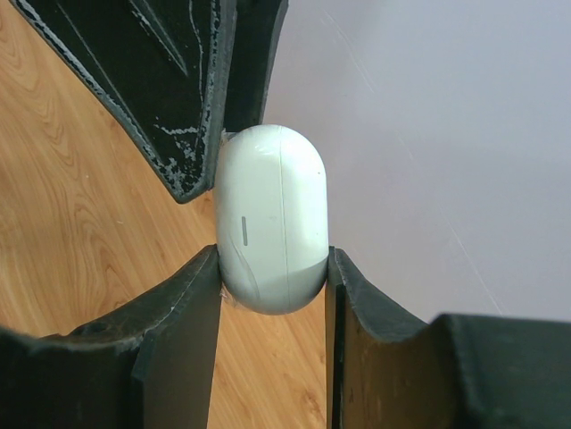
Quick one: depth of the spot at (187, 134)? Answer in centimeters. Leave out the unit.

11.2

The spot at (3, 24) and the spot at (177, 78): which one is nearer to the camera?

spot at (177, 78)

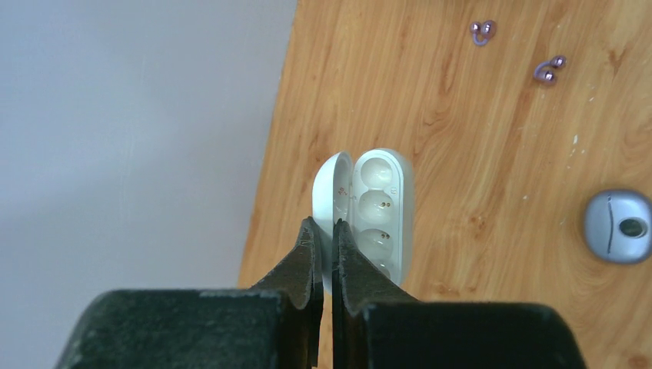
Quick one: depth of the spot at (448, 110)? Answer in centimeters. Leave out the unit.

40.3

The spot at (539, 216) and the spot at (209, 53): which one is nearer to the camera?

spot at (539, 216)

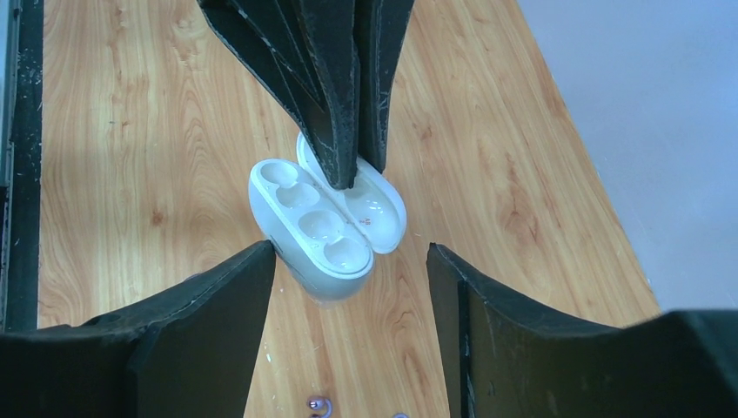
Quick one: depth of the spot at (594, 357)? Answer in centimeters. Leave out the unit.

4.4

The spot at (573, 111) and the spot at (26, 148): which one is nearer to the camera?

spot at (26, 148)

